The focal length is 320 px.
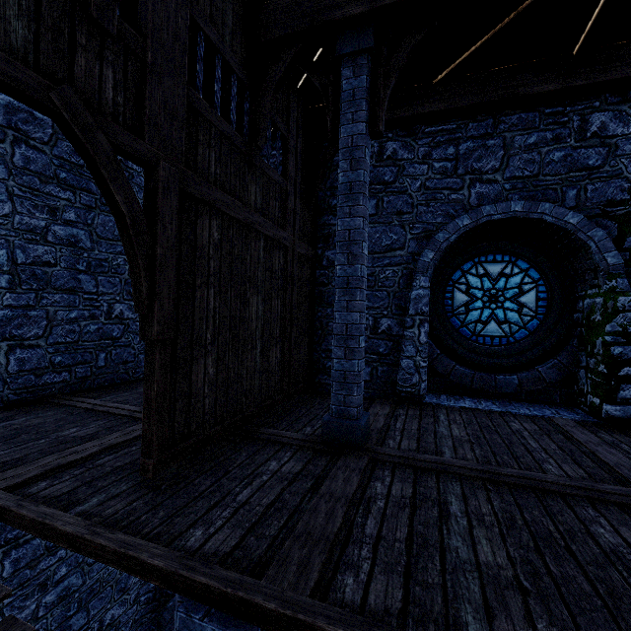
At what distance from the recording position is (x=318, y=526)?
8.14 ft

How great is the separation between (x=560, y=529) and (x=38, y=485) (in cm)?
467

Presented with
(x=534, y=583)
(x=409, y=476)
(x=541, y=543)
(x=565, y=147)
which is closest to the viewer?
(x=534, y=583)

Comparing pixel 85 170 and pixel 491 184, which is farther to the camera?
pixel 85 170

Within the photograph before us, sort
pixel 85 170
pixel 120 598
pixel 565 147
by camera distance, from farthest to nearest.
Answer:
1. pixel 120 598
2. pixel 85 170
3. pixel 565 147

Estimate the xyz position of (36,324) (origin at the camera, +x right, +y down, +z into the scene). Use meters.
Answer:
(-5.06, 0.17, 5.73)

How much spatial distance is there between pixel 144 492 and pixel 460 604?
106 inches

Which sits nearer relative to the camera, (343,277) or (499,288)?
(343,277)

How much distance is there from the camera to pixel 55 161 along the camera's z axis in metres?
5.95

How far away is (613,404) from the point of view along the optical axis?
5.15 m

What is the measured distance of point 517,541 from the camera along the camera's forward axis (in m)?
2.43

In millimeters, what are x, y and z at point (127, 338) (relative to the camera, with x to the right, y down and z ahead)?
(-4442, 548, 7461)

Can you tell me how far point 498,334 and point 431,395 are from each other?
2003mm

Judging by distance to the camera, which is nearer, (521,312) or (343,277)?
(343,277)

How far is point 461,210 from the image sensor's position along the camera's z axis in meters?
6.20

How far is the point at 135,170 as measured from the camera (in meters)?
7.53

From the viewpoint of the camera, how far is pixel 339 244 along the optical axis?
4.14 metres

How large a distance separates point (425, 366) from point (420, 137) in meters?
4.66

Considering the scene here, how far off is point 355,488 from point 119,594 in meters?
8.27

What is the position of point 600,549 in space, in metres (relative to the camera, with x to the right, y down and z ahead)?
(2.15, 1.76, 2.37)

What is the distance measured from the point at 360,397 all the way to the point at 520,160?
17.8 ft

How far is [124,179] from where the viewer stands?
2.59 meters

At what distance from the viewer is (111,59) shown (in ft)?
8.29
